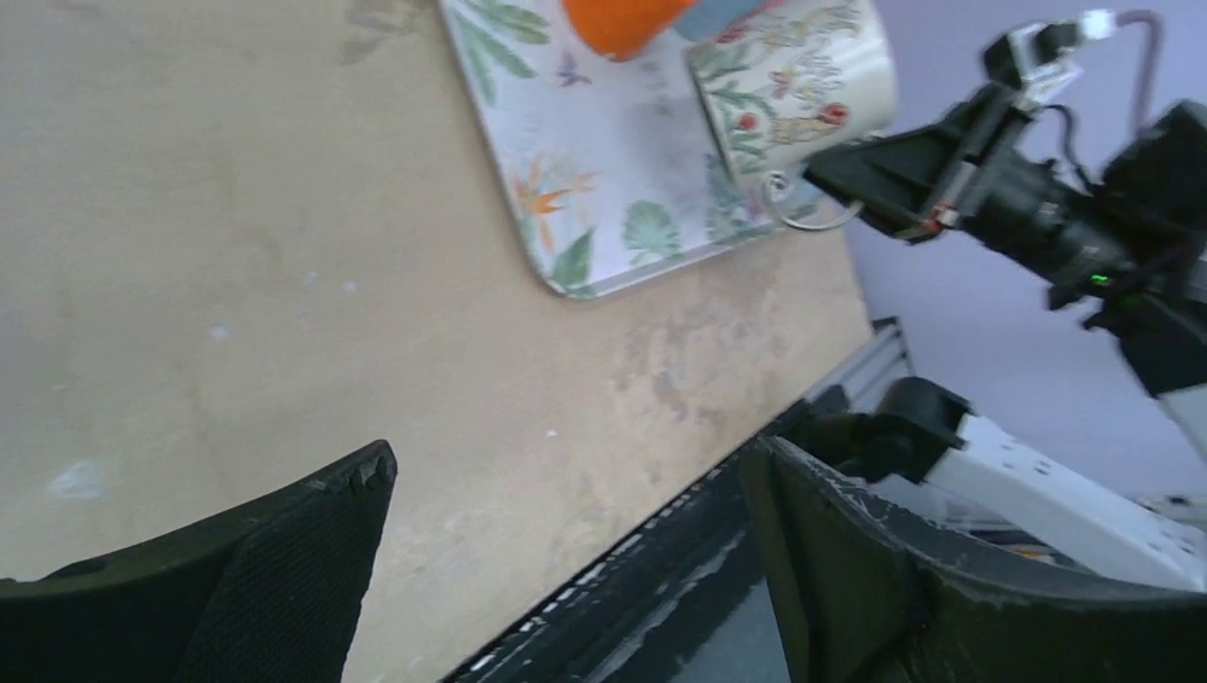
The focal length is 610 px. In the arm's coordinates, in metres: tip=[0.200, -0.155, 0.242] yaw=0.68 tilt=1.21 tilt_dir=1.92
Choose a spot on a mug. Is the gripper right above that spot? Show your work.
Mug: at (790, 78)
Where the gripper would land: (304, 477)
Offset right in the image ≈ 0.200 m
Offset up in the image ≈ 0.239 m
Image right, in the arm's axes = (cos(yaw), sin(yaw)) = (cos(0.68), sin(0.68)) = (0.778, 0.629)
Image up, in the arm's axes = (-sin(yaw), cos(yaw)) = (-0.629, 0.778)
Move = offset right × image right + offset up × image up = 0.200 × (0.778, 0.629) + 0.239 × (-0.629, 0.778) = (0.005, 0.312) m
Target = tip + move = (0.200, -0.155) + (0.005, 0.312) = (0.205, 0.157) m
Length of the move = √(0.005² + 0.312²) = 0.312 m
Lined up (within 0.02 m)? 0.312 ≥ 0.02, so no
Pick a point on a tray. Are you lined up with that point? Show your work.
Tray: at (626, 157)
Where the gripper would land: (304, 477)
Offset right in the image ≈ 0.219 m
Offset up in the image ≈ 0.271 m
Image right, in the arm's axes = (cos(yaw), sin(yaw)) = (cos(0.68), sin(0.68)) = (0.778, 0.629)
Image up, in the arm's axes = (-sin(yaw), cos(yaw)) = (-0.629, 0.778)
Move = offset right × image right + offset up × image up = 0.219 × (0.778, 0.629) + 0.271 × (-0.629, 0.778) = (0.000, 0.349) m
Target = tip + move = (0.200, -0.155) + (0.000, 0.349) = (0.200, 0.194) m
Length of the move = √(0.000² + 0.349²) = 0.349 m
Lined up (within 0.02 m)? 0.349 ≥ 0.02, so no
